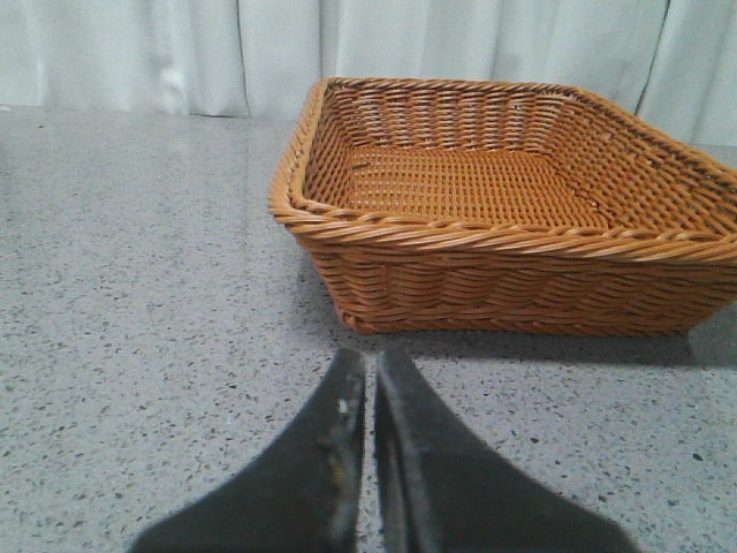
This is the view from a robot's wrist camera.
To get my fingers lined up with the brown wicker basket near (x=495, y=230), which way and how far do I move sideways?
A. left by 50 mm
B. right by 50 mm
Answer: B
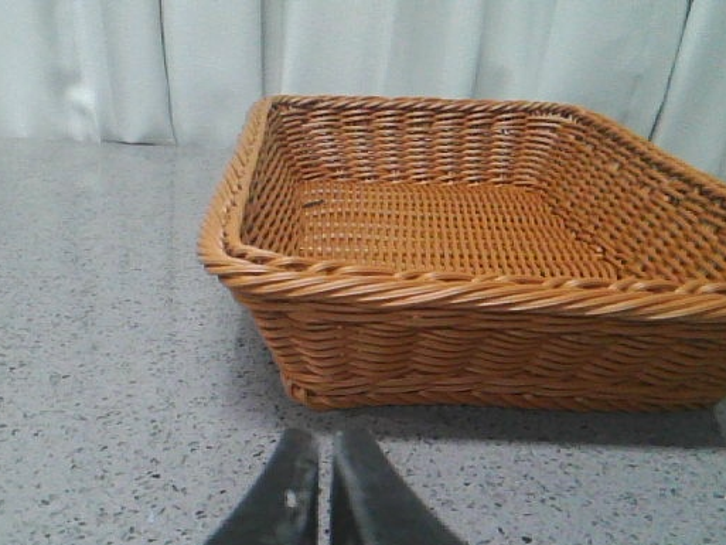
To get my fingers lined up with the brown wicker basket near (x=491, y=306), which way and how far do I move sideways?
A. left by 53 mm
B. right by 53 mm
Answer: B
